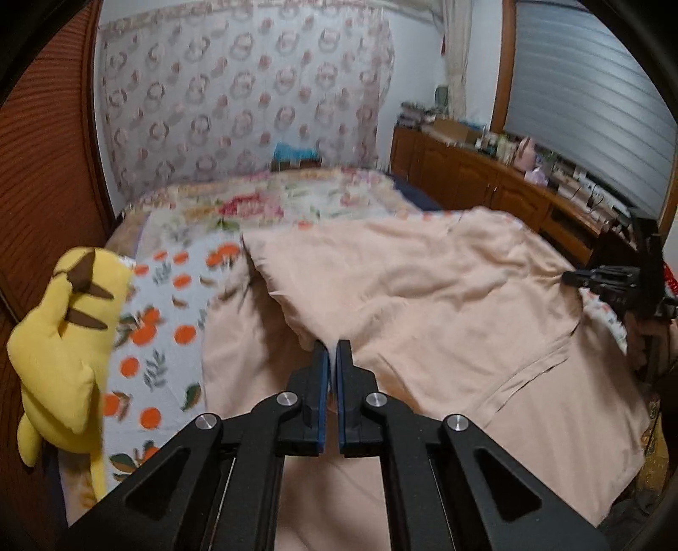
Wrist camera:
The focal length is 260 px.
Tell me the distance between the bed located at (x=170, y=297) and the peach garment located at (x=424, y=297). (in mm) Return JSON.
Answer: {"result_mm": 255}
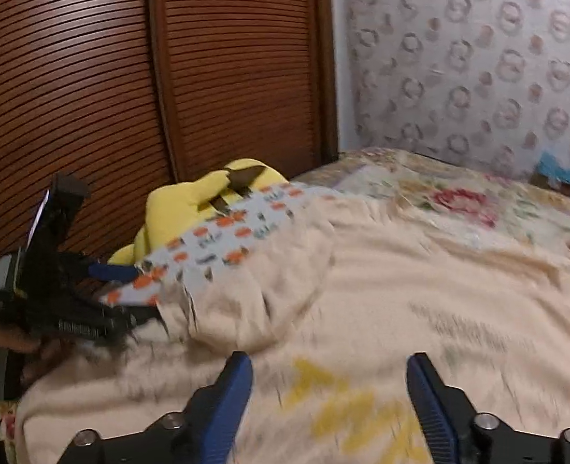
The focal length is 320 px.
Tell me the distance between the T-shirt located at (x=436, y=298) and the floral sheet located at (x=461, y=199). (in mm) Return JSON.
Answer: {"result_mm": 922}
